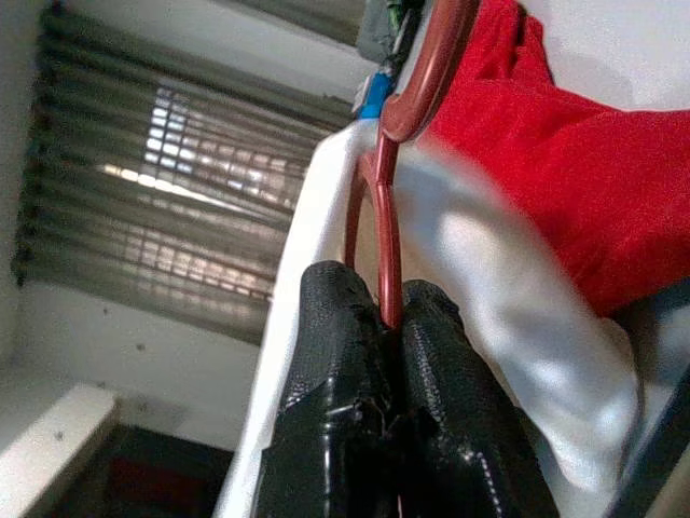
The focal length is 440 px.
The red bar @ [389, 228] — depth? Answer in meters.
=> That's 0.090 meters.
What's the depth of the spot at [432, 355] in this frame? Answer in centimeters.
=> Approximately 6.8 centimeters.
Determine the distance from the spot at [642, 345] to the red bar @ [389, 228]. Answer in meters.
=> roughly 0.143 meters
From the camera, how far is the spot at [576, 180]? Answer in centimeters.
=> Maybe 20.6 centimeters.
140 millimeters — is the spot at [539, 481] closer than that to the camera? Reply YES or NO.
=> YES
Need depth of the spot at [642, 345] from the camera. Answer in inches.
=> Its depth is about 6.8 inches.
